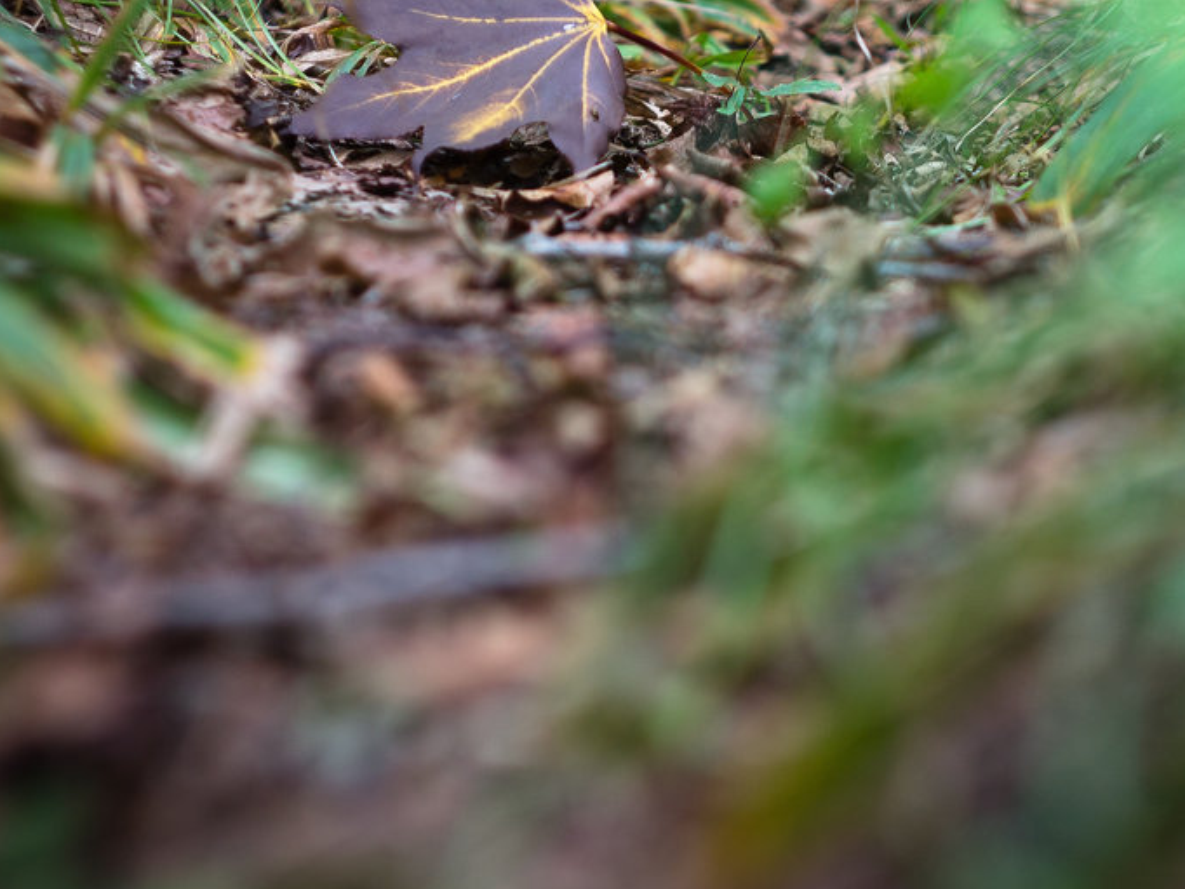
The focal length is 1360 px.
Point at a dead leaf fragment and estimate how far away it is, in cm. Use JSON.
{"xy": [482, 60], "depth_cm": 47.0}
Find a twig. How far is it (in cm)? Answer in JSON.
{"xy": [314, 592], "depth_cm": 26.1}
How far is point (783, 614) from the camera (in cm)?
25.2
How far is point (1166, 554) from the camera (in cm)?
24.7
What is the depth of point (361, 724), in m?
0.247
